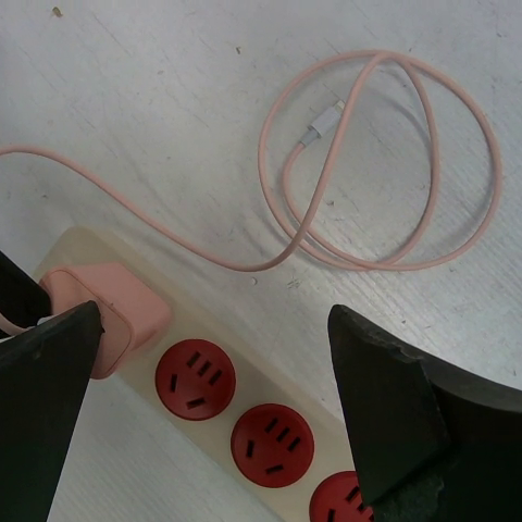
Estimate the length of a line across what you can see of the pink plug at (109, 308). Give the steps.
Actual span ≈ 3.8 cm
Endpoints: (84, 265), (135, 350)
Apparent span = √((135 − 84)² + (350 − 265)²) = 99 px
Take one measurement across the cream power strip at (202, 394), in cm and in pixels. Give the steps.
Actual span ≈ 5.0 cm
Endpoints: (176, 425), (246, 343)
Apparent span = √((246 − 176)² + (425 − 343)²) = 108 px
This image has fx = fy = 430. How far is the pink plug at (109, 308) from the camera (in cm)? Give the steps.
Distance from the camera = focal length × actual span / apparent span = 430 × 3.8 / 99 = 16.5 cm
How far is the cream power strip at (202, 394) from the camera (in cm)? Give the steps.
Distance from the camera = focal length × actual span / apparent span = 430 × 5.0 / 108 = 19.9 cm
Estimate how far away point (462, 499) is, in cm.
6.9
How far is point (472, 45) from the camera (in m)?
0.210
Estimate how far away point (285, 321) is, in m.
0.219
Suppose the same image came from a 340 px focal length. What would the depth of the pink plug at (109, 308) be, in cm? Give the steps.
Distance from the camera = focal length × actual span / apparent span = 340 × 3.8 / 99 = 13.1 cm
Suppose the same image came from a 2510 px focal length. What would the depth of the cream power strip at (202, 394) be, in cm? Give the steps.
Distance from the camera = focal length × actual span / apparent span = 2510 × 5.0 / 108 = 116.2 cm
